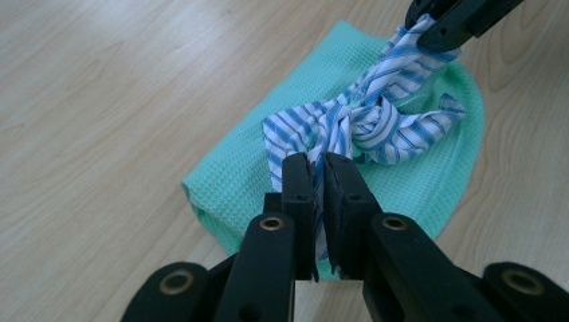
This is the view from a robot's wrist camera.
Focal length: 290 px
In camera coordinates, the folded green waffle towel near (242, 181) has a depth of 148mm.
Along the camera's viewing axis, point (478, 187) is 163mm out.
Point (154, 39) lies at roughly 246mm from the camera.
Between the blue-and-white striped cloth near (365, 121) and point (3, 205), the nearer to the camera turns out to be the blue-and-white striped cloth near (365, 121).
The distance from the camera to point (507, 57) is 201mm.
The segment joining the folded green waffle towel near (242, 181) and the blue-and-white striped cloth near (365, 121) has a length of 67mm.
